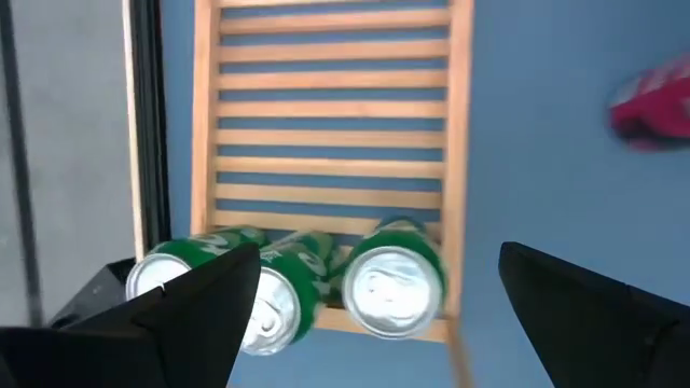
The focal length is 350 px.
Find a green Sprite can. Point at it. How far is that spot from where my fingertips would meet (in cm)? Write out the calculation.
Where the fingertips would meet: at (380, 257), depth ≈ 11.0 cm
Green Sprite can: at (176, 257), depth ≈ 22.6 cm
Forward = object depth − fingertip depth = 22.6 − 11.0 = 11.6 cm
Right of the fingertips ≈ -12.2 cm
Down from the fingertips ≈ 2.0 cm
Distance = √(forward² + right² + down²) = √(11.6² + (-12.2)² + 2.0²) = 17.0 cm
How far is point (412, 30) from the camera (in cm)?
30.4
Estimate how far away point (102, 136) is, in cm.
131.5
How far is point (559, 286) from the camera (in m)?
0.080
